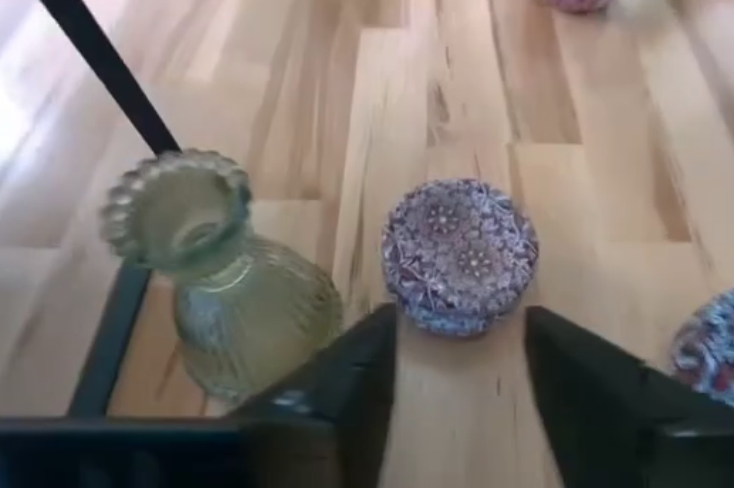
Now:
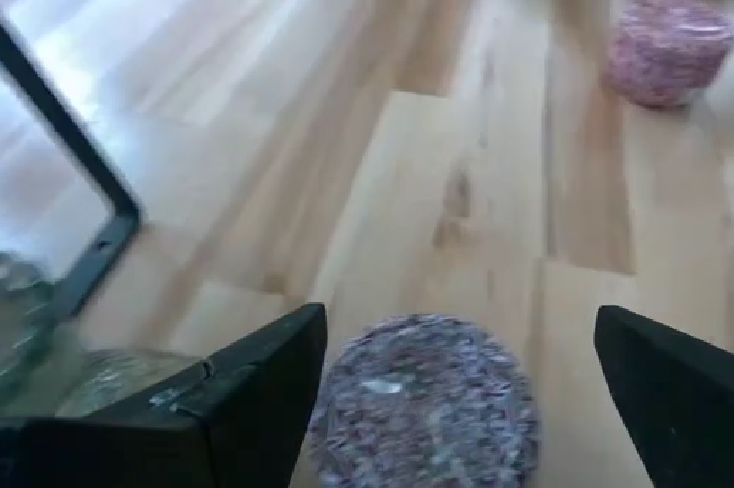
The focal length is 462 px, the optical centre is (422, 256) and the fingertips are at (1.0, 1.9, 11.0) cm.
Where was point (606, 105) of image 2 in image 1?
[541, 16]
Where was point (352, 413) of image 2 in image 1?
[412, 245]
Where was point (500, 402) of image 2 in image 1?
[508, 223]
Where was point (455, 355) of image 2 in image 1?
[471, 200]
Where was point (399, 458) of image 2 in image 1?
[450, 265]
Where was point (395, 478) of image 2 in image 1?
[450, 275]
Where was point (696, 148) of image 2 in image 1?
[616, 41]
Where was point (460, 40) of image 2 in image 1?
out of view
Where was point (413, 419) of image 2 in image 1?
[453, 243]
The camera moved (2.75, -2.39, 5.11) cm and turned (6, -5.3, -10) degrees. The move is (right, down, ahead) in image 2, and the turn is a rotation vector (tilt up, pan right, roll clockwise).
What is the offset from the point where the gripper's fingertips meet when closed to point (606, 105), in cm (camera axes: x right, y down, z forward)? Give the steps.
In image 1: (541, 16)
Lens distortion: small
Without the rotation = (541, 16) rotated by (-6, 5.3, 10) degrees = (617, 95)
Shift in x = 617 − 606 = 11 px
Pixels from centre = 617 − 422 = 195 px
Depth = (focal length × move right − pixels from centre × move ahead) / shift = (462 × 2.75 − 195 × 5.11) / 11 = (1270.5 − 996.45) / 11 = 274.05 / 11 = 24.9 cm
Right of the camera ≈ 10.1 cm
Down from the camera ≈ -8.2 cm
From the fingertips = (right, down, depth) − fingertips = (10.1, -8.2, 24.9) − (1.0, 1.9, 11.0) = (9.1, -10.1, 13.9) cm
Between the fingers? no
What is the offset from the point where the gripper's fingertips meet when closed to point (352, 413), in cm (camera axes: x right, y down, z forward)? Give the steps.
In image 1: (412, 245)
Lens distortion: small
Without the rotation = (412, 245) rotated by (-6, 5.3, 10) degrees = (452, 295)
Shift in y = 295 − 413 = -118 px
Pixels from centre = 295 − 256 = 39 px
Depth = (focal length × move down − pixels from centre × move ahead) / shift = (462 × (-2.39) − 39 × 5.11) / (-118) = (-1104.18 − 199.29) / (-118) = -1303.47 / (-118) = 11.0 cm
Right of the camera = (x − centre x) × depth / focal length = (352 − 422) × 11.0 / 462 = -1.7 cm
Down from the camera = (y − centre y) × depth / focal length = (413 − 256) × 11.0 / 462 = 3.7 cm
From the fingertips = (right, down, depth) − fingertips = (-1.7, 3.7, 11.0) − (1.0, 1.9, 11.0) = (-2.7, 1.8, 0.0) cm
Between the fingers? maybe
